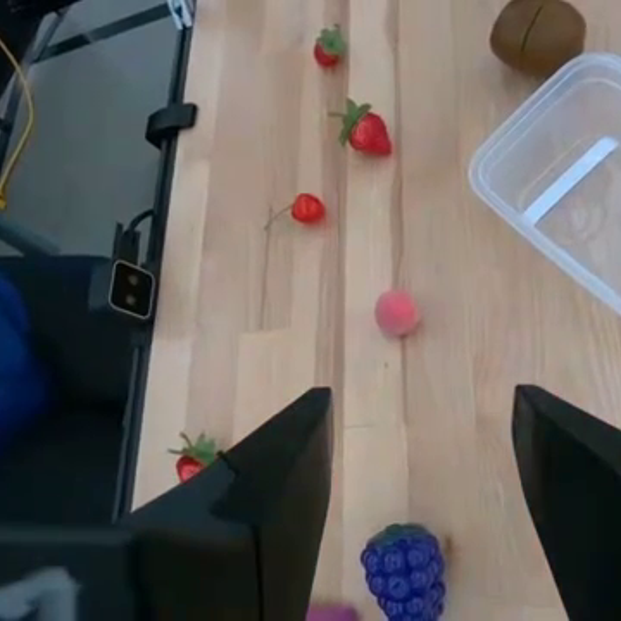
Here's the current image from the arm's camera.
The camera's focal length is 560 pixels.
(1) The gripper needs to line up with the brown round fruit at (540, 26); what side-to-side move does that take?
Solution: Roughly 10.8 cm to the right.
(2) What left/right and up/down correction puts the red toy strawberry at (363, 126) dead ahead of the jaws?
Solution: Correction is 1.5 cm to the left and 4.0 cm up.
(3) State the distance between the gripper fingertips and the pink fruit at (394, 311).
Solution: The fingertips are 27.7 cm from the pink fruit at (394, 311).
(4) Up or down, going by the wrist camera, to point the end effector at the brown round fruit at (540, 26)?
Solution: It has to go up to point at the brown round fruit at (540, 26).
